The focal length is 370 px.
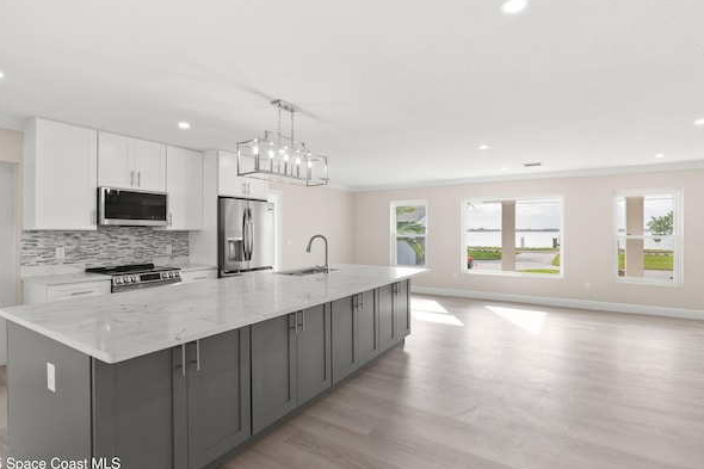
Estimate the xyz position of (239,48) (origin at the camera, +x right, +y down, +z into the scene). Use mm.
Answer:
(-659, -1086, 2123)

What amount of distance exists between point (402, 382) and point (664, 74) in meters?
2.96

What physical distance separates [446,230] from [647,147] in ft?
11.6

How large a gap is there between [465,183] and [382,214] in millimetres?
1944

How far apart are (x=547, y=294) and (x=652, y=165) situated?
257 cm

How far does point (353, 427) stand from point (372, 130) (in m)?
2.75

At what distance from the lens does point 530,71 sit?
8.10 ft

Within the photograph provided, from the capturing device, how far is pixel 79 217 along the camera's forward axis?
3619 millimetres

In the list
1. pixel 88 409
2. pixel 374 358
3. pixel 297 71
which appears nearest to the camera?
pixel 88 409

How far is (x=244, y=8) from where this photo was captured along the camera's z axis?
1.76m

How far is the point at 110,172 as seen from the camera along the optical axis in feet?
12.6

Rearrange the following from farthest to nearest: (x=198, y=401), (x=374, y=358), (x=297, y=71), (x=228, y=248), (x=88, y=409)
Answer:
1. (x=228, y=248)
2. (x=374, y=358)
3. (x=297, y=71)
4. (x=198, y=401)
5. (x=88, y=409)

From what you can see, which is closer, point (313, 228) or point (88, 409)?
point (88, 409)

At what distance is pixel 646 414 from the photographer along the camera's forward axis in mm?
2717

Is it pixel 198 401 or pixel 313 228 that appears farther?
pixel 313 228

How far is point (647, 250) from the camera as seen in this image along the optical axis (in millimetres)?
6113

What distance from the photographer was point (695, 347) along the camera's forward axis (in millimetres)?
4279

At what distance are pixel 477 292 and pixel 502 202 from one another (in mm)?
1826

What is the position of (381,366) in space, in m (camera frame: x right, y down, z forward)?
(0.28, 1.29, 3.60)

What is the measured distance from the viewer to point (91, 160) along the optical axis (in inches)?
145

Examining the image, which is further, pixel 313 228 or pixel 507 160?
pixel 313 228

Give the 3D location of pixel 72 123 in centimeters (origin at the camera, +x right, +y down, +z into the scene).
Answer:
(-273, -108, 350)

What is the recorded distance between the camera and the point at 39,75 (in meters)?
2.45
